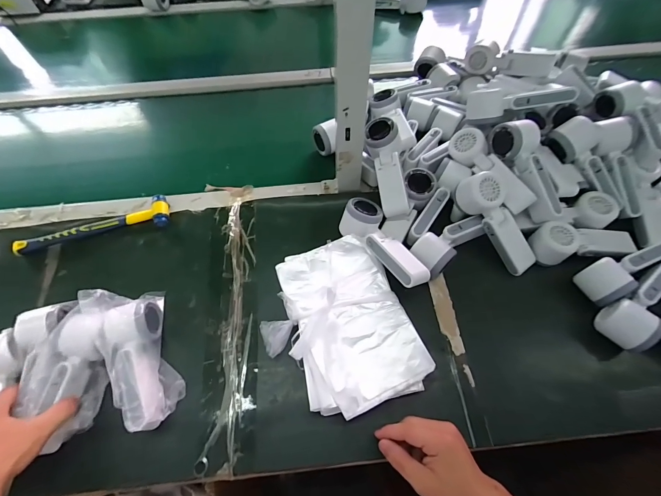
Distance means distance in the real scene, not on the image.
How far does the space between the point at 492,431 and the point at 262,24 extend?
1172mm

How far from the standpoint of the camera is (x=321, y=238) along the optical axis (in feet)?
1.790

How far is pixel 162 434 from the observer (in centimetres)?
43.0

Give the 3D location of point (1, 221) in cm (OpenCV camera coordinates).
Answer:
(-57.9, -4.7, 58.8)

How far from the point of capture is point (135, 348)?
1.416ft

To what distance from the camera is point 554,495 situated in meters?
0.730

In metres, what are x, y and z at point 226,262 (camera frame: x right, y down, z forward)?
(-0.169, 0.023, 0.544)

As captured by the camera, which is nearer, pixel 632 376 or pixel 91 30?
pixel 632 376

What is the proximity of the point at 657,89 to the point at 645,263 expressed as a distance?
40.4cm

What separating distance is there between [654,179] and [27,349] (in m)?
0.942

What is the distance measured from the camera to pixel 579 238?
0.490 meters

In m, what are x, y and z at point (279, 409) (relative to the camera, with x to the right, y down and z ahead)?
(-0.067, 0.212, 0.440)

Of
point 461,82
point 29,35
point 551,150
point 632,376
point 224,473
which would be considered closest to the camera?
point 224,473

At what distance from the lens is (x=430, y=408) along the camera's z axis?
44.3 cm

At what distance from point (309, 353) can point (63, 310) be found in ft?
1.124

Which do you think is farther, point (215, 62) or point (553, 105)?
point (215, 62)

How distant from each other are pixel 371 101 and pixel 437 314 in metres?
0.431

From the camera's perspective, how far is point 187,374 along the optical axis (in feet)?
1.518

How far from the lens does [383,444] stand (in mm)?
388

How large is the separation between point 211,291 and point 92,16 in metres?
0.987

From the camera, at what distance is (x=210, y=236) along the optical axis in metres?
0.572

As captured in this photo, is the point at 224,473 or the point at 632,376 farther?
the point at 632,376

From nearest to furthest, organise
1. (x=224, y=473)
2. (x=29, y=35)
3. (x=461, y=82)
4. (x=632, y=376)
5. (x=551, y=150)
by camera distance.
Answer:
(x=224, y=473), (x=632, y=376), (x=551, y=150), (x=461, y=82), (x=29, y=35)
